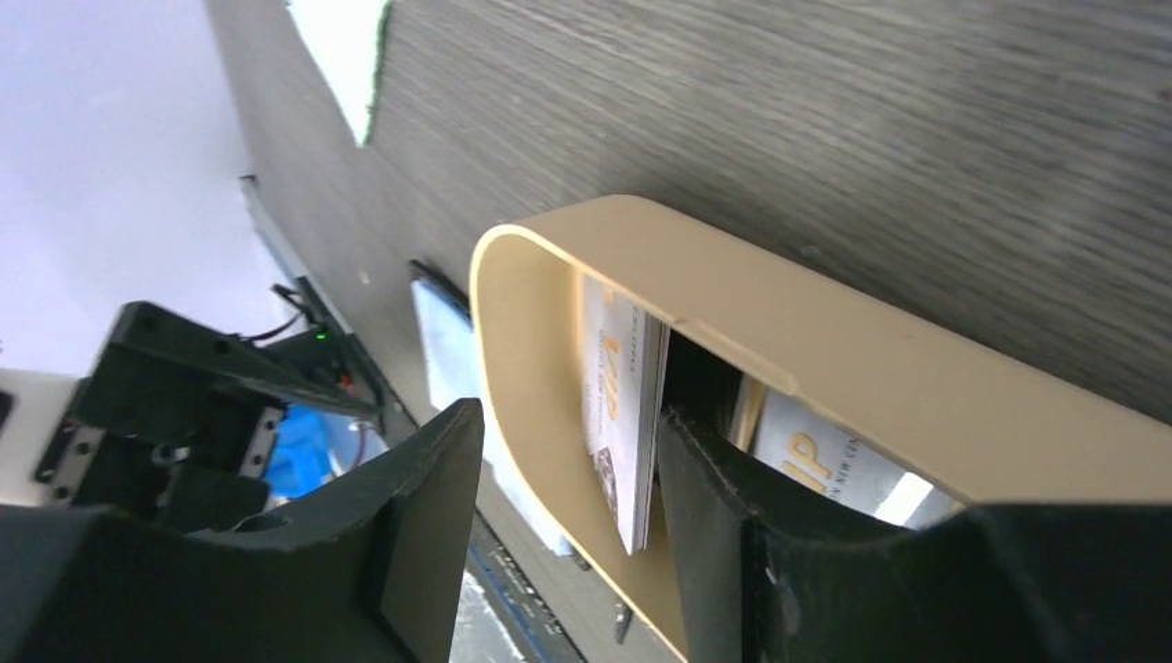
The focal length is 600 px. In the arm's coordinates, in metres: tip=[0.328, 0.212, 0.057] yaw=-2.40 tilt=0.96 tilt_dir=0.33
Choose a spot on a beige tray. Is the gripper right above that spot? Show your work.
Beige tray: at (1015, 438)
Spot straight below the gripper: (618, 386)
Offset right in the picture ≈ 0.083 m
Offset up in the picture ≈ 0.039 m, ignoring height (the point only appears below the landing spot because of the viewpoint)
Picture right, in the arm's axes = (cos(yaw), sin(yaw)) = (cos(-2.40), sin(-2.40)) = (-0.737, -0.675)
Picture up, in the arm's axes = (-sin(yaw), cos(yaw)) = (0.675, -0.737)
Move = offset right × picture right + offset up × picture up = 0.083 × (-0.737, -0.675) + 0.039 × (0.675, -0.737) = (-0.035, -0.085) m
Goal = tip + move = (0.328, 0.212) + (-0.035, -0.085) = (0.293, 0.127) m
Length of the move = √((-0.035)² + (-0.085)²) = 0.092 m
Lined up (within 0.02 m)? 0.092 ≥ 0.02, so no
